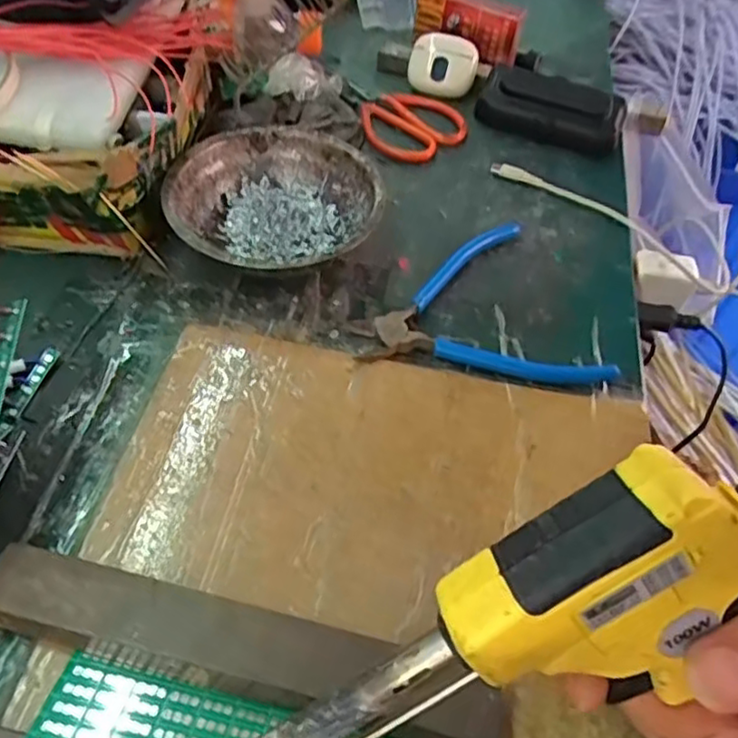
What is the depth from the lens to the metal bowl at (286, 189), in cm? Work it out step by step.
Edge pixels: (161, 198), (383, 198)
True size across the line of sight ≈ 13.7 cm
Size in the image = 383 − 161 = 222 px
Focal length ≈ 670 px
Distance from the camera = focal length × true size / size in the image = 670 × 13.7 / 222 = 41.3 cm
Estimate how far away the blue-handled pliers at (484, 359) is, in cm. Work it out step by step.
Edge pixels: (487, 231), (595, 385)
True size across the line of sight ≈ 11.4 cm
Size in the image = √((595 − 487)² + (385 − 231)²) = 188 px
Distance from the camera = focal length × true size / size in the image = 670 × 11.4 / 188 = 40.6 cm
